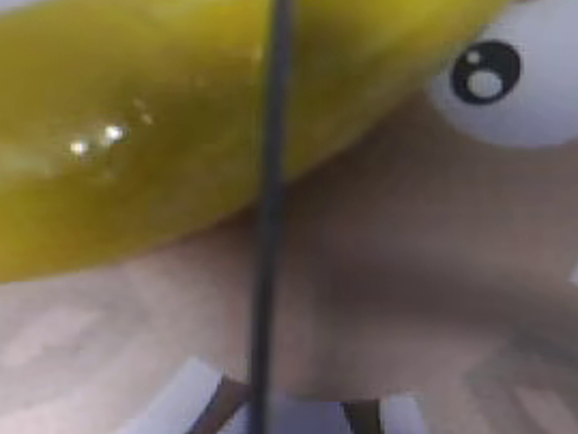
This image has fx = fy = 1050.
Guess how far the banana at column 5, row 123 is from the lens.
12.8 cm.
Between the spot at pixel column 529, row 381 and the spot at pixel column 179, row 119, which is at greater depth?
The spot at pixel column 529, row 381.
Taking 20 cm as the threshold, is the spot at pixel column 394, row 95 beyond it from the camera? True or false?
False.
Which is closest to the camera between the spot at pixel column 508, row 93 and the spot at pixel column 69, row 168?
The spot at pixel column 69, row 168.
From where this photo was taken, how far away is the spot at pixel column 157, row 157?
12.9 cm.
